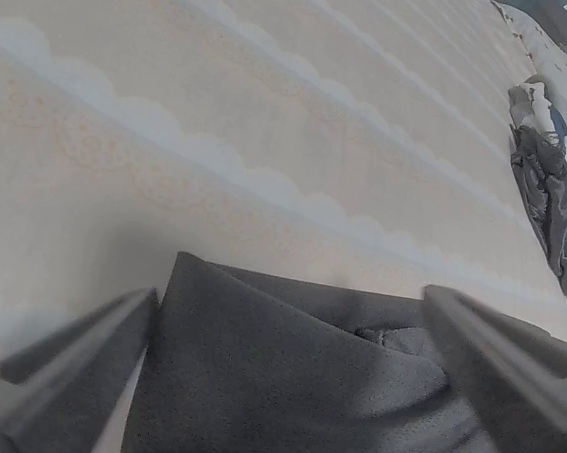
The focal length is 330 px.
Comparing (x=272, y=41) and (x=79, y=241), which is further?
(x=272, y=41)

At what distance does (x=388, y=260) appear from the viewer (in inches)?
6.60

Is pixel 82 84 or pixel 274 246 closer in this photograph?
pixel 82 84

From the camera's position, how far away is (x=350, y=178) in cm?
16.6

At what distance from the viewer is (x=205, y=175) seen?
0.119m

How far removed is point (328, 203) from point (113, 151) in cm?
9.5

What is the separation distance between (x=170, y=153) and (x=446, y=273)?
0.176m

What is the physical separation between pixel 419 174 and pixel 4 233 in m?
0.216

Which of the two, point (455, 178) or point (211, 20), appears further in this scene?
point (455, 178)

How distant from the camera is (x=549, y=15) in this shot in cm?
101.8

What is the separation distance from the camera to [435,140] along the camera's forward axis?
9.23 inches

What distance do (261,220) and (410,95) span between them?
0.584ft

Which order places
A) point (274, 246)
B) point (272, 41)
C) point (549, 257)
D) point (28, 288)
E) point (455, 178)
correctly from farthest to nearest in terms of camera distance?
point (549, 257), point (455, 178), point (272, 41), point (274, 246), point (28, 288)

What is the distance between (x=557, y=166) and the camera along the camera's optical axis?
31.2cm

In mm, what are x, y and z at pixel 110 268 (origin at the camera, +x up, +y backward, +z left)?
(-15, -95, 52)

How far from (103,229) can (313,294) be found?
0.269 feet

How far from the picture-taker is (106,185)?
9.8 cm

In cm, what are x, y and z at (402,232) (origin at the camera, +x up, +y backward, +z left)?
(-0.5, -18.0, -6.7)

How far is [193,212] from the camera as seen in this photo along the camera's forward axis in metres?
0.114

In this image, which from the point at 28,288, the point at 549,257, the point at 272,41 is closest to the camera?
the point at 28,288

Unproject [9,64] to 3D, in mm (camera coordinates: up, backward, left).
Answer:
(48, -81, 95)

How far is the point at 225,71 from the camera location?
0.439ft

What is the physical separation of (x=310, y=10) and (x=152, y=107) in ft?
0.456
